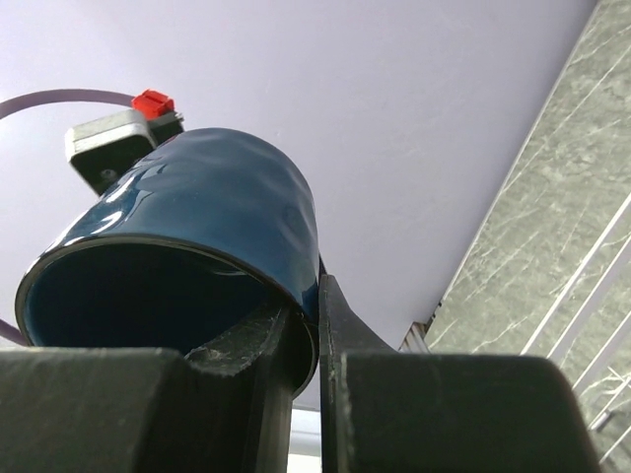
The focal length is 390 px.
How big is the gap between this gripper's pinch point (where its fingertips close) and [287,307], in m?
0.043

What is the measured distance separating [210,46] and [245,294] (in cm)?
56.5

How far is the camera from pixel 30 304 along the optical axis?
0.111m

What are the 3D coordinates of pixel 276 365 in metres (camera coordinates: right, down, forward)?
(-0.008, 0.023, 0.069)

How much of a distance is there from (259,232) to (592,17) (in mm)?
752

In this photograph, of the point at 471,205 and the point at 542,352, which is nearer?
the point at 542,352

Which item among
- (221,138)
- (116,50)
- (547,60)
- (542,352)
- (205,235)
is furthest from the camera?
(547,60)

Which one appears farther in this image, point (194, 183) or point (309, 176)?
point (309, 176)

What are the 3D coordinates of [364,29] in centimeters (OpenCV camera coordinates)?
(6.7, -33.5, 62.7)

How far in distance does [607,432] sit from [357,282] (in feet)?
1.558

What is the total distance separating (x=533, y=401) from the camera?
31 mm

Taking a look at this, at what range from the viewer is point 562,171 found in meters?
0.575

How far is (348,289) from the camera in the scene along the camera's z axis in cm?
81.4

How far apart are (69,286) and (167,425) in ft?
0.388

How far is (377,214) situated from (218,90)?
0.361m

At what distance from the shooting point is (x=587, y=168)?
535 mm

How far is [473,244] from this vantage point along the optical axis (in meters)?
0.741

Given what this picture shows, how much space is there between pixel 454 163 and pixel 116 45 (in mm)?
604

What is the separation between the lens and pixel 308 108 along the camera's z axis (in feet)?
2.185

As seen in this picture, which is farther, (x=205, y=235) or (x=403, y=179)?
(x=403, y=179)

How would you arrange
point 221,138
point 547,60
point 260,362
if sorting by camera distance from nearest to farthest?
point 260,362 < point 221,138 < point 547,60

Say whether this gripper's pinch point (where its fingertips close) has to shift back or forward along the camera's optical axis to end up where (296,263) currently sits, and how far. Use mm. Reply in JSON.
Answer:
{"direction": "back", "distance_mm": 30}

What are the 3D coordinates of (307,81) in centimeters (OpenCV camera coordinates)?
(-2.7, -25.7, 64.9)

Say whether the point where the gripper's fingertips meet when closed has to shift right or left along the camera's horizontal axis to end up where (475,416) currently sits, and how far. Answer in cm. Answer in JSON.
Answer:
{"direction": "right", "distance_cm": 1.7}

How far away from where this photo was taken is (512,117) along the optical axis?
0.707 m

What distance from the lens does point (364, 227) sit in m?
0.762

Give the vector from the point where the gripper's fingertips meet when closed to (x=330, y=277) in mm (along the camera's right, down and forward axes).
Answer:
(8, -3, -10)
